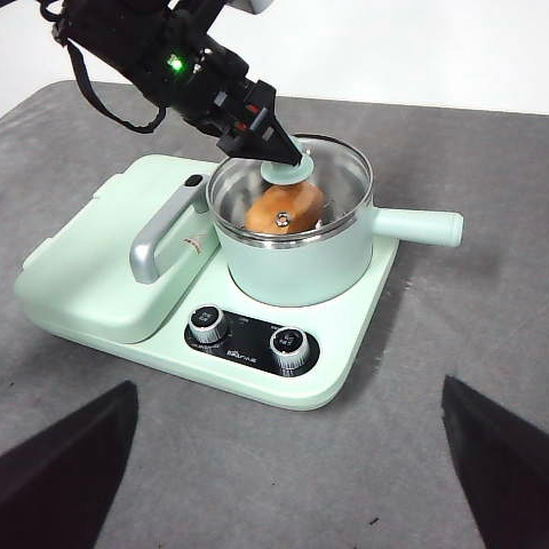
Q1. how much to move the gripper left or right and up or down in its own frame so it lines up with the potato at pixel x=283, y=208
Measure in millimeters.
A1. left 6 mm, down 44 mm

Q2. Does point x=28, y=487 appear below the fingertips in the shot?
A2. yes

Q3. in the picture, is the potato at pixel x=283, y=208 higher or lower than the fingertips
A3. higher

